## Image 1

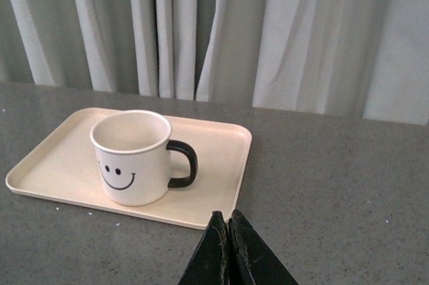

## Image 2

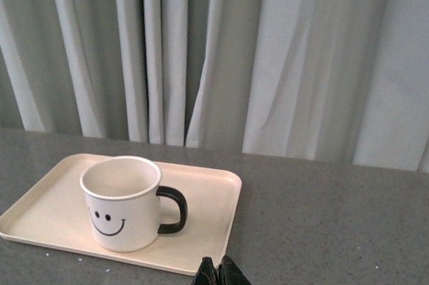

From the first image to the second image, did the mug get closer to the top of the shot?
no
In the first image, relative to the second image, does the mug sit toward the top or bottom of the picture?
top
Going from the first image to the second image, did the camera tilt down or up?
up
